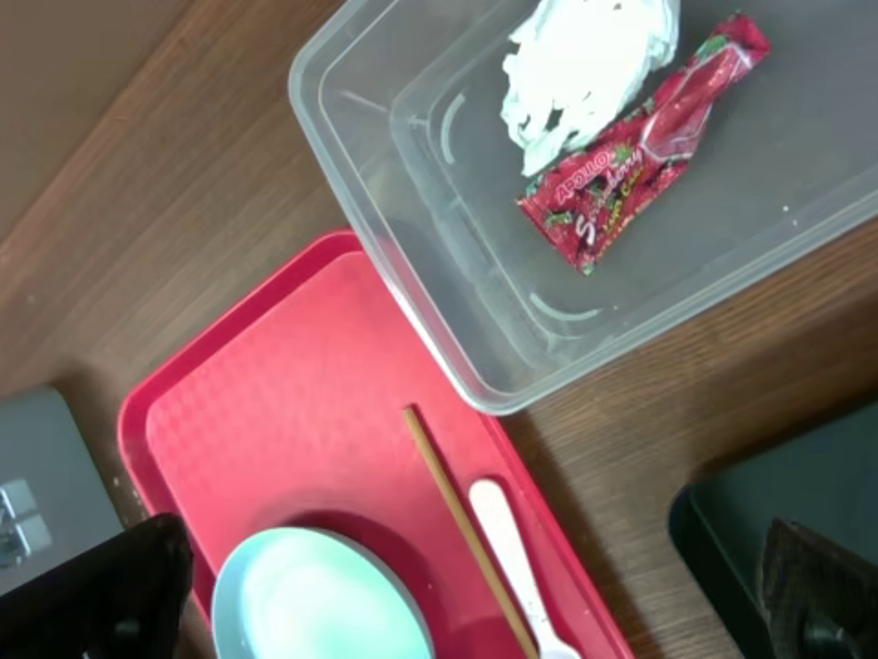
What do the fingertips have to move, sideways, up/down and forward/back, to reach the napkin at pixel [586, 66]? 52 mm to the right / 67 mm up / 238 mm forward
